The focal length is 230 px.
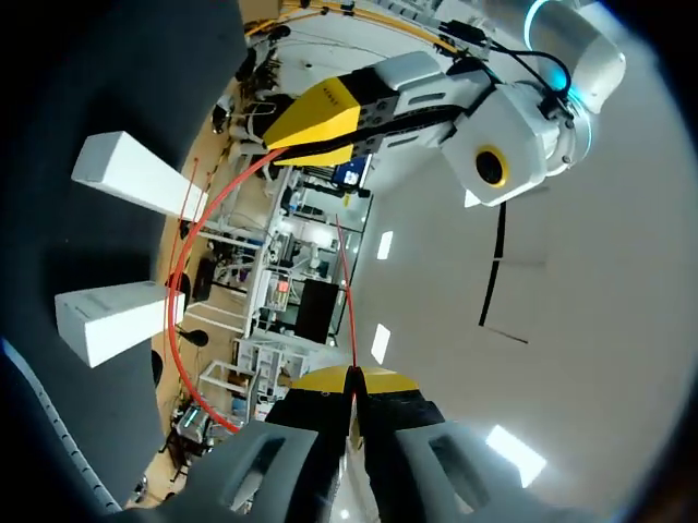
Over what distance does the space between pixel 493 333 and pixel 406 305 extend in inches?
69.01

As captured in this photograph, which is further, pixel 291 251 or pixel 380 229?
pixel 380 229

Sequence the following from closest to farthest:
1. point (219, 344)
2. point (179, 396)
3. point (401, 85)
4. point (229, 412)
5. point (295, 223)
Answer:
point (401, 85), point (179, 396), point (219, 344), point (229, 412), point (295, 223)

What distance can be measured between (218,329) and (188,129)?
10.889 feet

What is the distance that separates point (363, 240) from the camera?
610.0 cm

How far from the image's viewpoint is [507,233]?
168.5 centimetres

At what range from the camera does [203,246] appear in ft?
6.39

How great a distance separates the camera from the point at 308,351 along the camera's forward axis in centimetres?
466.1

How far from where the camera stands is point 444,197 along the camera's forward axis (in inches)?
115.85

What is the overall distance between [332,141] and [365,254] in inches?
236.02

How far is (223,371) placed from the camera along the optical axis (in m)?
3.03

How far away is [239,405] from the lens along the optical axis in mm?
4103

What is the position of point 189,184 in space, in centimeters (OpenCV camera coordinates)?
(-28.5, -14.1, 30.1)

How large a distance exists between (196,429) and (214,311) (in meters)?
1.64

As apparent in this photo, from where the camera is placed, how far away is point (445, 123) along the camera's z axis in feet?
0.43

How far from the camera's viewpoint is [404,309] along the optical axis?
3317mm

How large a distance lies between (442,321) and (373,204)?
4.37m

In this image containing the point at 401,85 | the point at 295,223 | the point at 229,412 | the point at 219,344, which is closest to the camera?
the point at 401,85

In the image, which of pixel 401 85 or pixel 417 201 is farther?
pixel 417 201

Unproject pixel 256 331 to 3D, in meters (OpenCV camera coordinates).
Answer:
(-2.135, 1.414, 4.537)

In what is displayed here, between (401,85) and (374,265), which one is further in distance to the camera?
(374,265)

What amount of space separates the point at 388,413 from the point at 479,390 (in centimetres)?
201.8

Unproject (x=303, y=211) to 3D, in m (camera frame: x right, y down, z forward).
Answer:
(-1.218, -1.293, 5.246)
